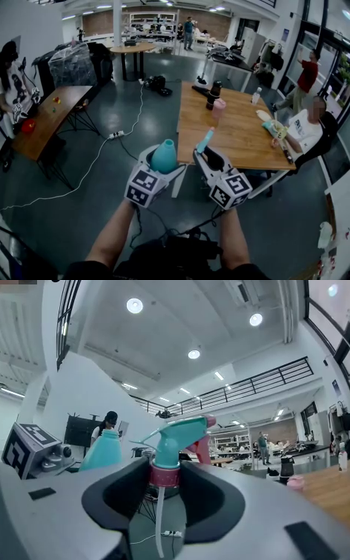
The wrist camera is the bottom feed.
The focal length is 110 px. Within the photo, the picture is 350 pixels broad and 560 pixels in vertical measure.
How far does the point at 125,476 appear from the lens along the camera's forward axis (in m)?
0.075

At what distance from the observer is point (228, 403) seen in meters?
3.783

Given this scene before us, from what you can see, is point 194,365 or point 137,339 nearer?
point 137,339

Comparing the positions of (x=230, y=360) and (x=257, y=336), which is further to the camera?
(x=230, y=360)

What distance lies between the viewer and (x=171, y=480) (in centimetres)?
9.6

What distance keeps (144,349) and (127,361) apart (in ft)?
3.175

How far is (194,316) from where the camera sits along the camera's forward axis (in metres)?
2.705

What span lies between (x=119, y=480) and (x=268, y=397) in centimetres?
434.1

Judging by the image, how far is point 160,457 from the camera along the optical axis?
0.099 metres

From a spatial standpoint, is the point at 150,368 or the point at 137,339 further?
the point at 150,368

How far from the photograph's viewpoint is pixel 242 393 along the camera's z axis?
12.048 feet

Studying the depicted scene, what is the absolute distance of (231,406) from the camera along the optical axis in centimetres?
376.6

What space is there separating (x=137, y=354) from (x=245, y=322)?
4.233 m

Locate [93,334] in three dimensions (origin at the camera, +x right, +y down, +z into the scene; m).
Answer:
(-2.881, -2.951, 2.648)

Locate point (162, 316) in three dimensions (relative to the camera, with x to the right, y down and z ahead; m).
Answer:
(-0.333, -3.177, 2.585)

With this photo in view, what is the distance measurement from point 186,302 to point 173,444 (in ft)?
13.503

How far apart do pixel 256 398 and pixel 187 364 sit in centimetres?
303.4

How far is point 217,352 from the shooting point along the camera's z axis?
399.8cm

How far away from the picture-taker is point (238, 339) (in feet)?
11.025

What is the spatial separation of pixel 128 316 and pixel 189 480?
13.761 feet

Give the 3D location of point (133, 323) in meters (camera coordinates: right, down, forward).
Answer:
(-1.287, -3.060, 2.636)
